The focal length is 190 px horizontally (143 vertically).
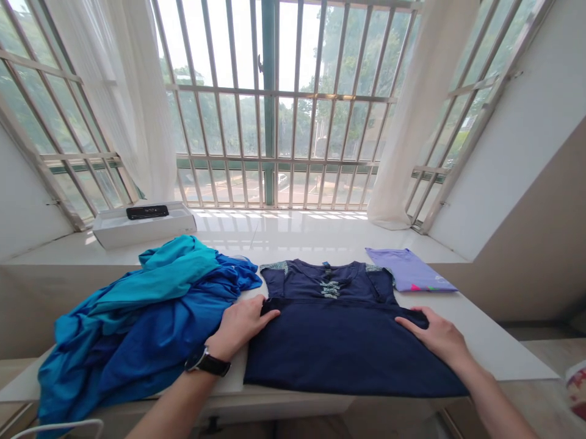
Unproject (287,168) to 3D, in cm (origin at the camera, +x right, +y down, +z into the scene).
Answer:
(-3.0, -42.3, 117.7)

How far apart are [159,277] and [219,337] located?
0.20 m

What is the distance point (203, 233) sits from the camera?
59.31 inches

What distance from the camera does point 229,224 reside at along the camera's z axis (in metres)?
1.47

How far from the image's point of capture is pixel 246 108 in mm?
990

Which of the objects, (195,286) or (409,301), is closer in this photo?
(195,286)

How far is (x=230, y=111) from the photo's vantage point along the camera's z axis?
99.2cm

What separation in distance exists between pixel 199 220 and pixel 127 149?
2.226 ft

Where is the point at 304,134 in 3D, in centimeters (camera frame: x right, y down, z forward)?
(6.6, -63.3, 106.1)

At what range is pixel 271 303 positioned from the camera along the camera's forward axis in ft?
1.50

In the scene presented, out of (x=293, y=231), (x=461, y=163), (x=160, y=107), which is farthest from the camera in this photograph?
(x=293, y=231)

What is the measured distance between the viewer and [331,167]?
1187 mm

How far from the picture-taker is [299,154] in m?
1.12

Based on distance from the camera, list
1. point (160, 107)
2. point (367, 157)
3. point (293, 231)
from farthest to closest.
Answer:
1. point (293, 231)
2. point (367, 157)
3. point (160, 107)

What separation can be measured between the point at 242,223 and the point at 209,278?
1.02 m

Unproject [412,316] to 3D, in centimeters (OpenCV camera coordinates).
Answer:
(26.8, 28.7, 41.6)

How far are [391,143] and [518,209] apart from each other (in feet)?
2.21

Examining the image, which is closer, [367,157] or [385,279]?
[385,279]

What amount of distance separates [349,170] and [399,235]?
60.8cm

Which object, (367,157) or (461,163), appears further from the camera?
(367,157)

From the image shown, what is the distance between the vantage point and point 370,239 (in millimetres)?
1209

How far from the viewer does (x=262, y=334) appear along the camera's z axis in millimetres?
373

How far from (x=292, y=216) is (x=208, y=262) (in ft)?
3.07
